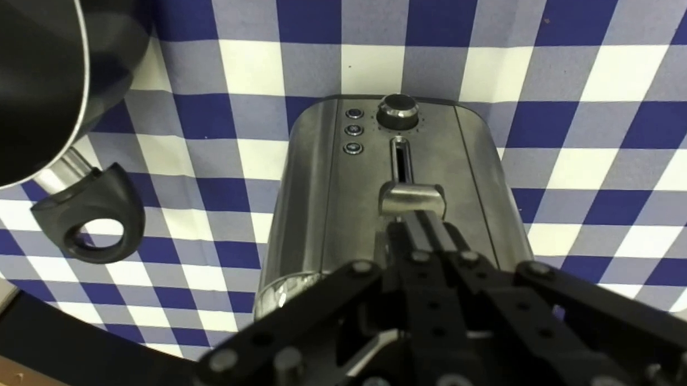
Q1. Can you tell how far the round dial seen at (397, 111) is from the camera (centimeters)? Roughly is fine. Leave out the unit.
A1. 25

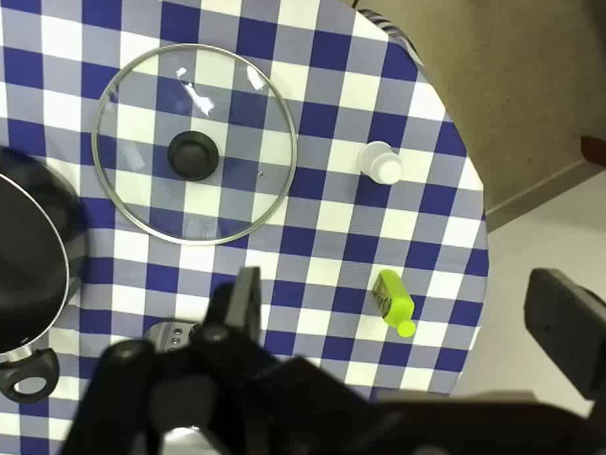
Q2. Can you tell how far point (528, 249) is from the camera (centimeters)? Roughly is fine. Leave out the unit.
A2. 124

